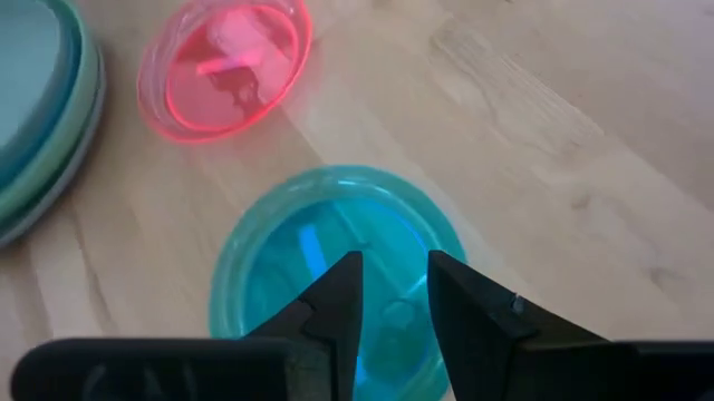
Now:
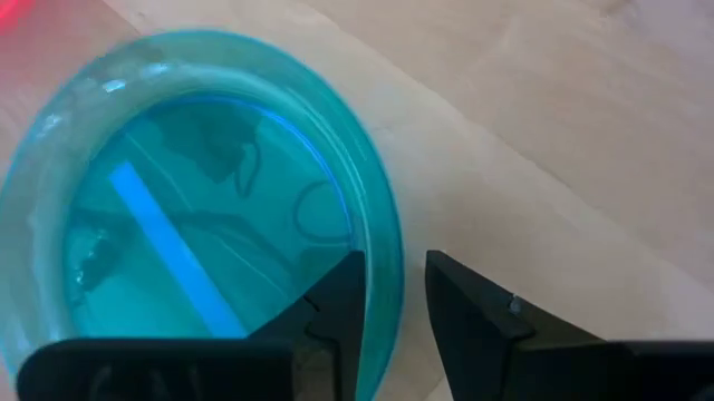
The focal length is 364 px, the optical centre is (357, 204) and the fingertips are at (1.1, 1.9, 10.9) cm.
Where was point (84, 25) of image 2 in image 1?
[290, 151]
